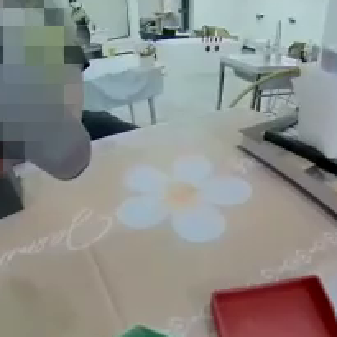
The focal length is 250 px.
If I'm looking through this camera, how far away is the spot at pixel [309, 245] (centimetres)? 24.3 cm.
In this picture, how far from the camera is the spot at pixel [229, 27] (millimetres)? 5134 mm.
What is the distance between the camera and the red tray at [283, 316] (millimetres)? 175 mm.
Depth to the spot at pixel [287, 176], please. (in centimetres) 34.6 cm.
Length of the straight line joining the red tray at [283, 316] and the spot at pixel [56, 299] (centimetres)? 20.7 cm.
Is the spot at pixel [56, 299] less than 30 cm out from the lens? Yes.
